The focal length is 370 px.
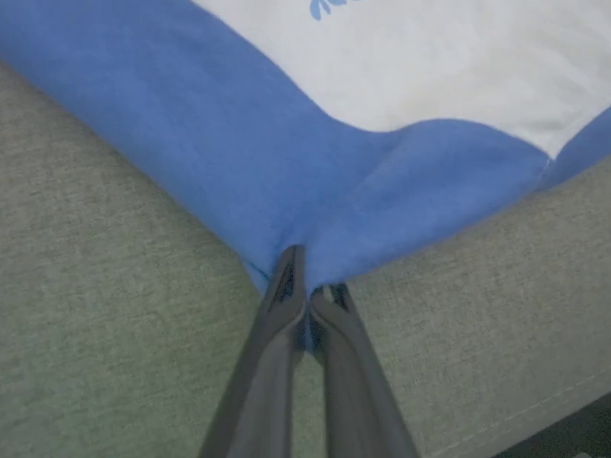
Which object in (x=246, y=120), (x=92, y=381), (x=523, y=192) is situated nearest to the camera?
(x=92, y=381)

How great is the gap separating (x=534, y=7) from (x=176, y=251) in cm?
19.4

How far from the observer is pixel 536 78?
167 mm

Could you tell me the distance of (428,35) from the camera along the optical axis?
0.16 m

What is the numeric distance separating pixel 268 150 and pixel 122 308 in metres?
0.07

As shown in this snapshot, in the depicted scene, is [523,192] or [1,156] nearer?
[1,156]

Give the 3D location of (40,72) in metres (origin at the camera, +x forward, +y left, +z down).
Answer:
(0.118, 0.089, -0.053)

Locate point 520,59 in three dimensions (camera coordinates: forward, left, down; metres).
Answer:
(0.167, -0.097, -0.078)

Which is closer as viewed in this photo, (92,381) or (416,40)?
(92,381)

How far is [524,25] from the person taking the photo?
170 millimetres

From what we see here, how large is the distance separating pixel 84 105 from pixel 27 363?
0.08m

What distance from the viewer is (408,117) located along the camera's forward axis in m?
0.15

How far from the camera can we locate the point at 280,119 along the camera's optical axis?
13.9 centimetres

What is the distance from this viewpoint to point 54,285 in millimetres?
109

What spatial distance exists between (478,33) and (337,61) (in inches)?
2.73

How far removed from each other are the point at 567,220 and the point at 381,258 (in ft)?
0.32

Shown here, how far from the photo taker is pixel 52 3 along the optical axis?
0.384 feet

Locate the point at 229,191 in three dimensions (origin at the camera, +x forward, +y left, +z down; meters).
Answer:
(0.128, 0.027, -0.013)

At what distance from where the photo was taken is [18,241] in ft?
0.36

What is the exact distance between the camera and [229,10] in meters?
0.14

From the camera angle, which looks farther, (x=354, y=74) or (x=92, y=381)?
(x=354, y=74)

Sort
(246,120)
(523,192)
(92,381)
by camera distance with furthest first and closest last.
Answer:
(523,192), (246,120), (92,381)

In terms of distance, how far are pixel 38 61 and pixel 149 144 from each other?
45 millimetres
